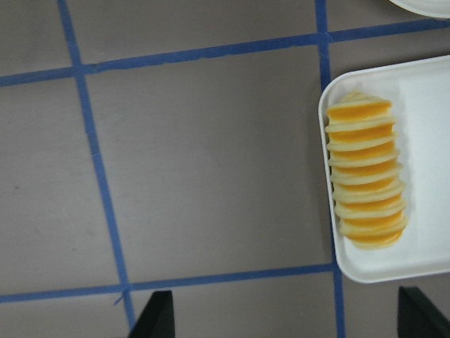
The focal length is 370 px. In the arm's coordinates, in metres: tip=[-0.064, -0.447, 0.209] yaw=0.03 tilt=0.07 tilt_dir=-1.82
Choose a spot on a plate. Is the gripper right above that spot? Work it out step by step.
Plate: pixel (449, 99)
Spot straight below the gripper: (272, 179)
Gap right in the image ≈ 0.172 m
Gap up in the image ≈ 0.078 m
Image right, in the arm's axes = (cos(yaw), sin(yaw)) = (cos(0.03), sin(0.03)) = (1.000, 0.030)
Image up, in the arm's axes = (-sin(yaw), cos(yaw)) = (-0.030, 1.000)
Move = gap right * image right + gap up * image up = 0.172 * (1.000, 0.030) + 0.078 * (-0.030, 1.000) = (0.170, 0.083) m
Target = tip + move = (-0.064, -0.447) + (0.170, 0.083) = (0.106, -0.364) m
Distance to move = sqrt(0.170^2 + 0.083^2) = 0.189 m
Lined up (within 0.02 m)? 0.189 >= 0.02, so no
